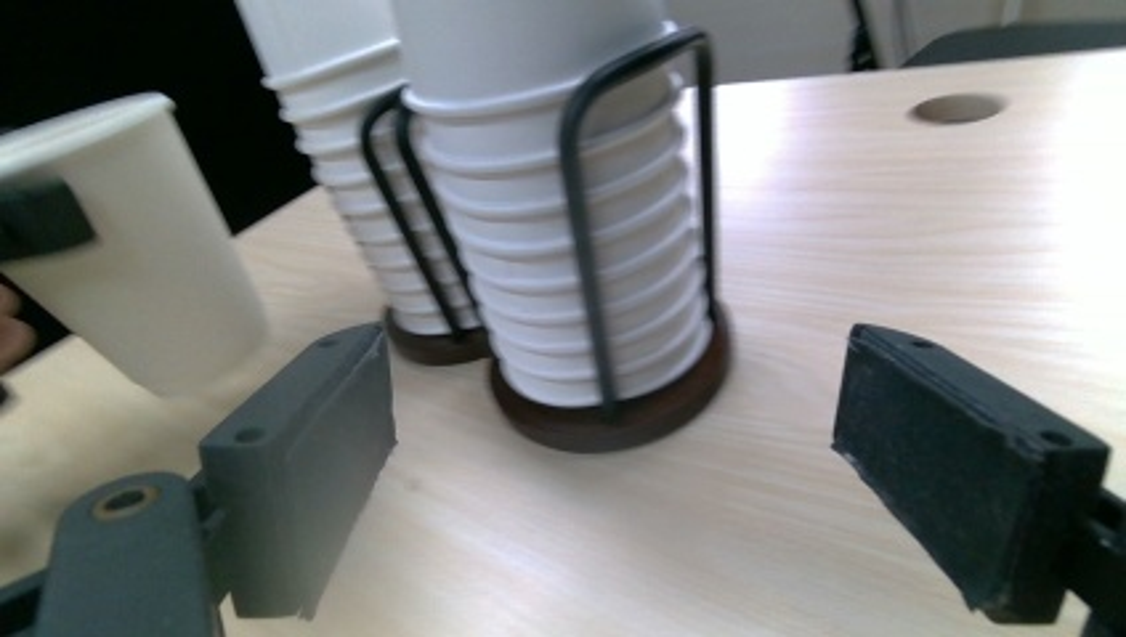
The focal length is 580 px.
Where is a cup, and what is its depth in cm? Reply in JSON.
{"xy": [150, 290], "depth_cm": 22.4}
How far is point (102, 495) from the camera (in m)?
0.061
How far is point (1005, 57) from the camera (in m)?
0.966
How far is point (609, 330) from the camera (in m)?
0.196
